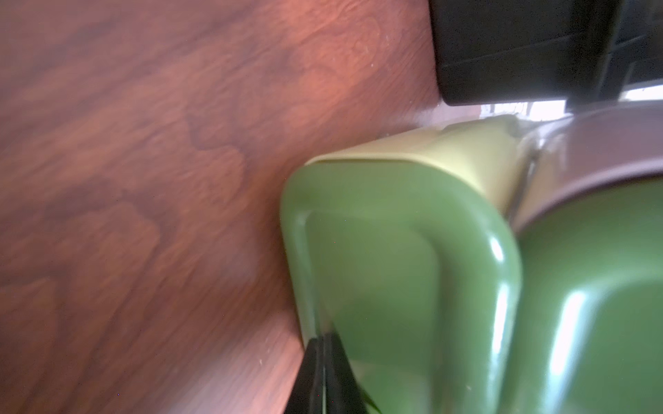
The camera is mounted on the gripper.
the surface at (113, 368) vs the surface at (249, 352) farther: The surface at (249, 352)
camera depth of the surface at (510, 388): 60mm
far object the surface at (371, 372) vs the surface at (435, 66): The surface at (435, 66)
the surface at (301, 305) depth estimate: 95mm
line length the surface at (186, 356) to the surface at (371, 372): 64mm
